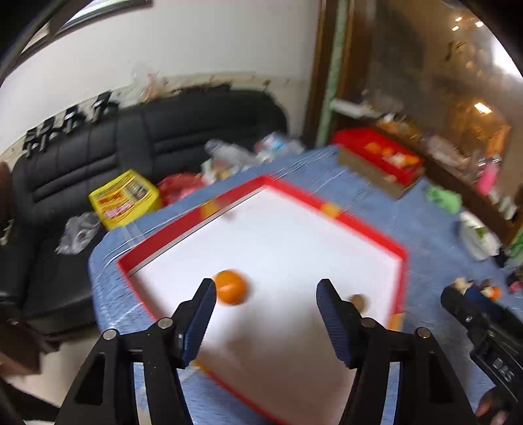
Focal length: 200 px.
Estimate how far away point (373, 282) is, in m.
0.217
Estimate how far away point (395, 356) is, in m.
0.057
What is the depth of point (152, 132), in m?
0.811
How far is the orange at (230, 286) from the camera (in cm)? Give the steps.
Real span ≈ 3.2 cm
Edges: (227, 269), (235, 305)
Span in pixels = √((235 − 227)² + (305 − 269)²) = 37 px
Depth = focal length × real span / span in pixels = 200 × 3.2 / 37 = 17.3 cm
